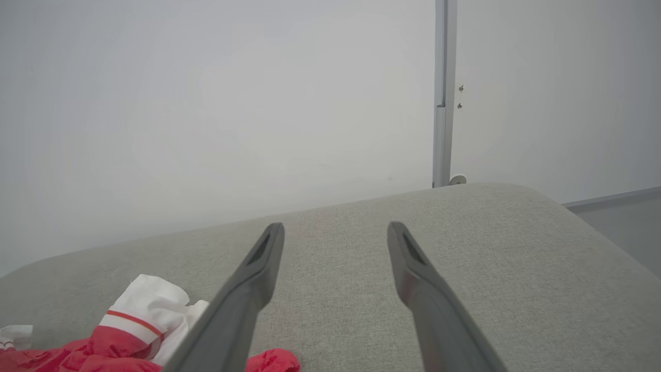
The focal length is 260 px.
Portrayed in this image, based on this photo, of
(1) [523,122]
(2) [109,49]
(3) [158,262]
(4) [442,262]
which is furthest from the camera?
(1) [523,122]

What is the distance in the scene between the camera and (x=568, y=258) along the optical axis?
29.0cm

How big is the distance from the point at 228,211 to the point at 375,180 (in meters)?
0.37

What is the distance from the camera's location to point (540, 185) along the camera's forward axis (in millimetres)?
728

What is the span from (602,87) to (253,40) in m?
0.84

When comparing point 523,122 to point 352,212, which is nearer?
point 352,212

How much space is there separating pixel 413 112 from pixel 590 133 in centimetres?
53.6

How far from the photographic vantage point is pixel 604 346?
0.664 feet

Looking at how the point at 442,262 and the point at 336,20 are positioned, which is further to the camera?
the point at 336,20

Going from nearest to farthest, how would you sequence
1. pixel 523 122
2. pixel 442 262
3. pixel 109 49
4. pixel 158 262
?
pixel 442 262 → pixel 158 262 → pixel 109 49 → pixel 523 122

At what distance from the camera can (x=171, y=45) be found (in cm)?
46.8

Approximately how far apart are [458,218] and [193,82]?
0.53 m

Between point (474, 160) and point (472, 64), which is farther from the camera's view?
point (474, 160)

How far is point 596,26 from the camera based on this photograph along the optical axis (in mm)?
555

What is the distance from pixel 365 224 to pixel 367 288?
0.394ft

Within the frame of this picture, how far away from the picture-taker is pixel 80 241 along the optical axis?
2.069 feet

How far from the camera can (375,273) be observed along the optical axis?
30.7 centimetres

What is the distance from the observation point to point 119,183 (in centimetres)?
57.3

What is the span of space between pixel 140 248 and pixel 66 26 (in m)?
0.43

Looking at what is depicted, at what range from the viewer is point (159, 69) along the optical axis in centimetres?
48.3

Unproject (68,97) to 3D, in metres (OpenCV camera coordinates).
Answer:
(-0.522, -0.172, 0.488)

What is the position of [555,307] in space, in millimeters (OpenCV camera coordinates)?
(218, 120, 240)

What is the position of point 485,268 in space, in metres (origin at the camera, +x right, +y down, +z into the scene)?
(0.178, 0.098, 0.291)
